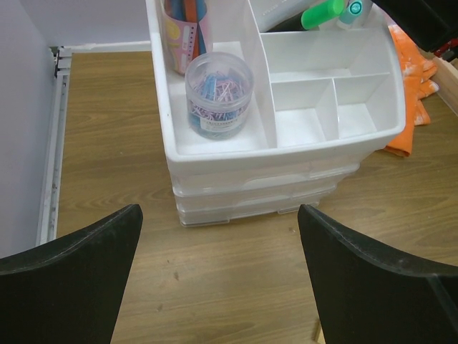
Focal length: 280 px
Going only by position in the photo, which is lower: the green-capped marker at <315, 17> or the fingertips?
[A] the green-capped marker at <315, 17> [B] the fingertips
B
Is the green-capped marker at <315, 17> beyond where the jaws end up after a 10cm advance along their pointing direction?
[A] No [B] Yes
B
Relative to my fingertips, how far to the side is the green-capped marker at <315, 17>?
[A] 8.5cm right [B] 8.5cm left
A
